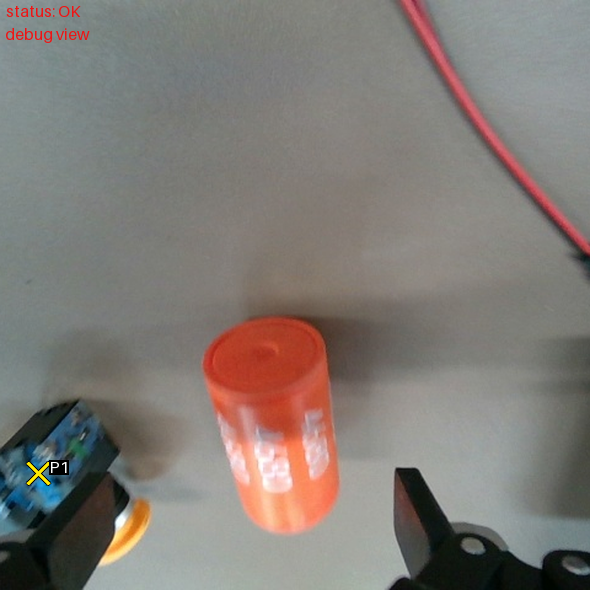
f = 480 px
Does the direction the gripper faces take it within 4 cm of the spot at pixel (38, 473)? no
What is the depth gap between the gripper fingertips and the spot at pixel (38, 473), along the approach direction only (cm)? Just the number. 5.1
